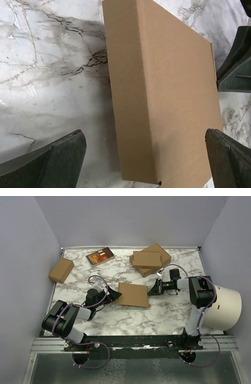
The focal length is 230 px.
the box at [160, 86] left/right of gripper: right
fingertip plane to the box at [160, 86]: 0.036 metres
